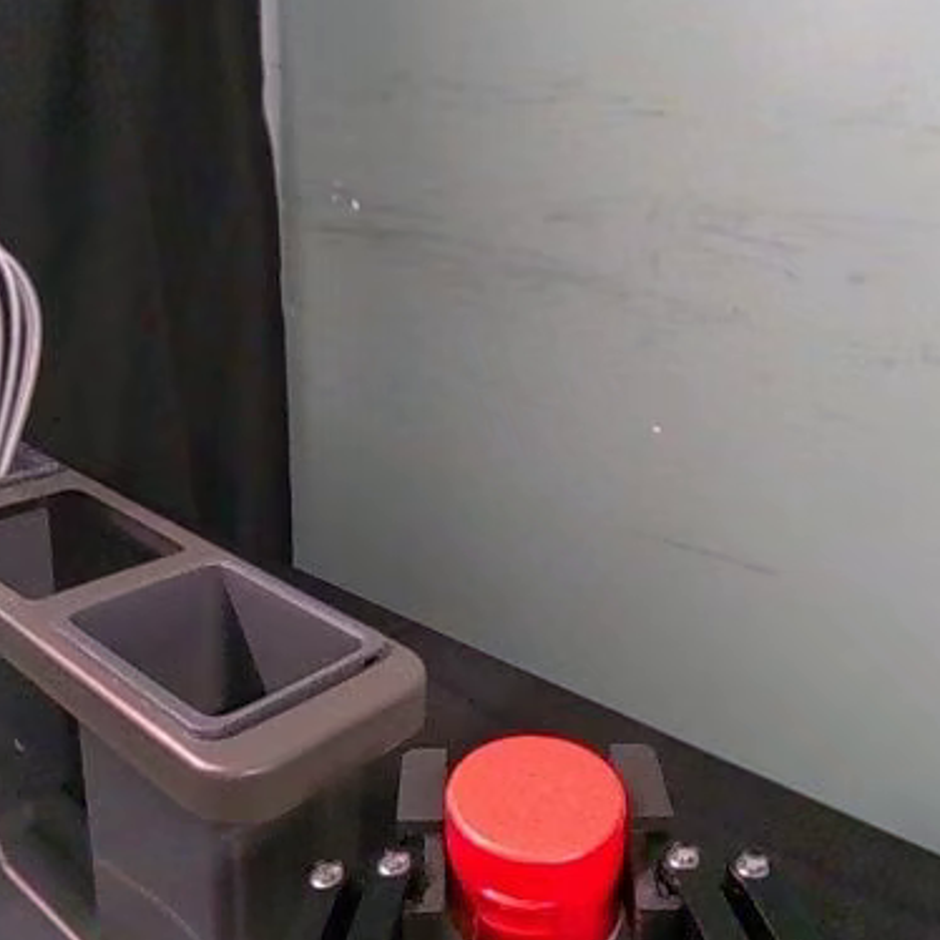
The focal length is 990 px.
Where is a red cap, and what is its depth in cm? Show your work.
Location: (531, 800)
Endpoints: (448, 852), (624, 852)
Span in pixels = 624 - 448 = 176 px
Actual span ≈ 2.3 cm
Depth = focal length * actual span / span in pixels = 990 * 2.3 / 176 = 12.9 cm
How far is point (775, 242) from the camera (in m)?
0.690
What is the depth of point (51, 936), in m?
0.328
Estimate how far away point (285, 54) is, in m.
0.924
